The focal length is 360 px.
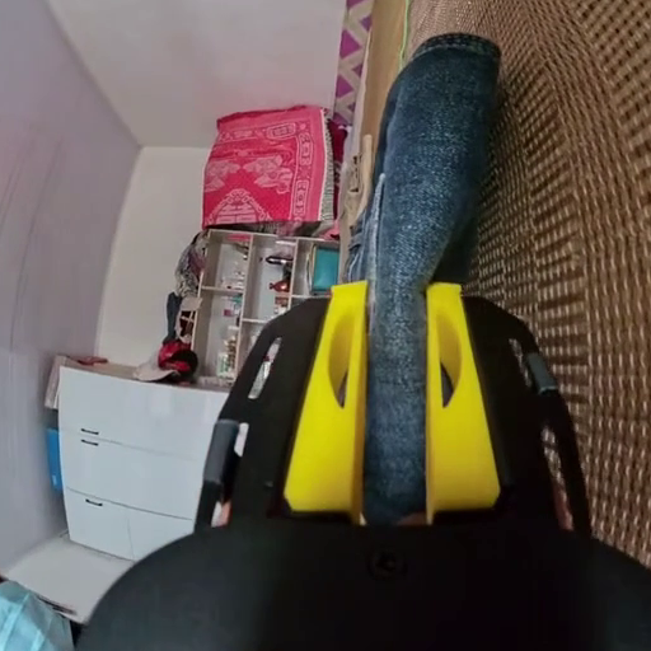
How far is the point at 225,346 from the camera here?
269.8cm

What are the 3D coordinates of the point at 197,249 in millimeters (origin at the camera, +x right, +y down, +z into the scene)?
(-963, -536, 2611)

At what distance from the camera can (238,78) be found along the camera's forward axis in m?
1.99

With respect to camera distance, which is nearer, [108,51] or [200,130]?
[108,51]

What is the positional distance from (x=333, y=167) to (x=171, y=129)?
1.49 metres

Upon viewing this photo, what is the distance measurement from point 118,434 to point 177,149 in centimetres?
231.2

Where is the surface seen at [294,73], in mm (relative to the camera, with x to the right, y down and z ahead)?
(-256, -1524, 1906)

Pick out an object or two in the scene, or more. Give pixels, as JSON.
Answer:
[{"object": "jeans", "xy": [427, 148]}]

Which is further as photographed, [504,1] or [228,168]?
[228,168]

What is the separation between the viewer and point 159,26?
1.54m

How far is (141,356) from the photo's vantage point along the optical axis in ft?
9.26

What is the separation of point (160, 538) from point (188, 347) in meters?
1.35

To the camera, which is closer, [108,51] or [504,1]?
[504,1]

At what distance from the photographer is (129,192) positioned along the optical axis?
2.87 metres

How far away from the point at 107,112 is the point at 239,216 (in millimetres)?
1452

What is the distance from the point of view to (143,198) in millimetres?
2866

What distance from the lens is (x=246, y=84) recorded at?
2.04 meters

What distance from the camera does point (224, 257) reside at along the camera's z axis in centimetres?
271.3
